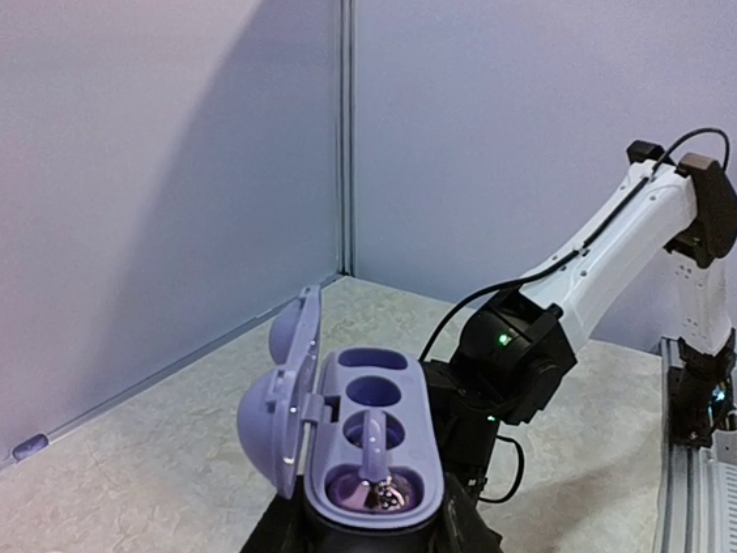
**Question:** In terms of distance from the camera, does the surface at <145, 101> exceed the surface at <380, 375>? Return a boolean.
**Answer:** true

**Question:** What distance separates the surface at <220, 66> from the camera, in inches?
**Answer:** roughly 25.5in

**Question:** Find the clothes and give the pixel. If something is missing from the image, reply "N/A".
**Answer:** N/A

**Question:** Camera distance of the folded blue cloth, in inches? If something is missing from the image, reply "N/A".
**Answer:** N/A

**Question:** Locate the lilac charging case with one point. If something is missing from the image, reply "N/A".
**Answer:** <425, 456>

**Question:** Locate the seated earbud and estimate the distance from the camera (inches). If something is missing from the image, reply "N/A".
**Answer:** <379, 492>, 3.0in

